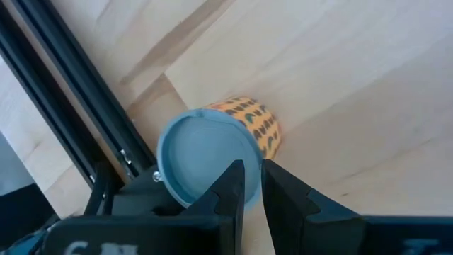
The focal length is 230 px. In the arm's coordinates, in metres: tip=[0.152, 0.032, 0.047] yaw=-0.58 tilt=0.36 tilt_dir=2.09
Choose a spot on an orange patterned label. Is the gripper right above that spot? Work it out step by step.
Orange patterned label: at (255, 124)
Spot straight below the gripper: (260, 153)
Error right in the picture: about -0.003 m
Error up in the picture: about 0.018 m
Picture right, in the arm's axes = (cos(yaw), sin(yaw)) = (cos(-0.58), sin(-0.58)) = (0.836, -0.548)
Picture up, in the arm's axes = (-sin(yaw), cos(yaw)) = (0.548, 0.836)
Move = error right * picture right + error up * picture up = -0.003 * (0.836, -0.548) + 0.018 * (0.548, 0.836) = (0.007, 0.017) m
Goal = tip + move = (0.152, 0.032) + (0.007, 0.017) = (0.159, 0.049) m
Length of the move = sqrt(0.007^2 + 0.017^2) = 0.018 m
Lined up (within 0.02 m)? 0.018 < 0.02, so yes
